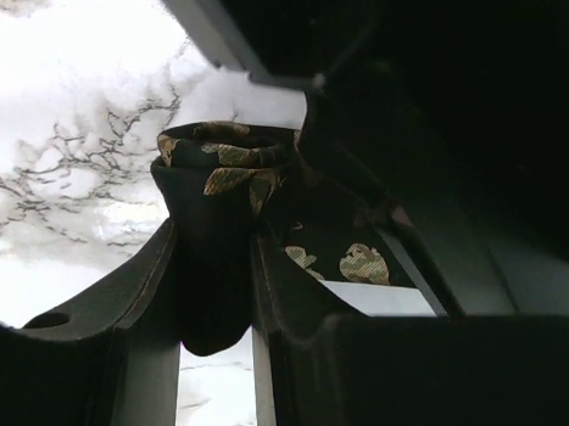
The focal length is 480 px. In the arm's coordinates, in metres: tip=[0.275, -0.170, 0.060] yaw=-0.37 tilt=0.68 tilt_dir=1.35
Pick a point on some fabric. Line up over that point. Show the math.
Fabric: at (227, 177)
Going straight down, the gripper lands at: (216, 231)
Gap right in the image: about 0.006 m
Gap up in the image: about 0.023 m
Image right, in the arm's axes = (cos(yaw), sin(yaw)) = (cos(-0.37), sin(-0.37)) = (0.932, -0.362)
Image up, in the arm's axes = (-sin(yaw), cos(yaw)) = (0.362, 0.932)
Move = gap right * image right + gap up * image up = 0.006 * (0.932, -0.362) + 0.023 * (0.362, 0.932) = (0.014, 0.019) m
Goal = tip + move = (0.275, -0.170) + (0.014, 0.019) = (0.289, -0.151) m
Distance to move = sqrt(0.014^2 + 0.019^2) = 0.024 m
Lined up to begin with (within 0.02 m)? 0.024 >= 0.02, so no
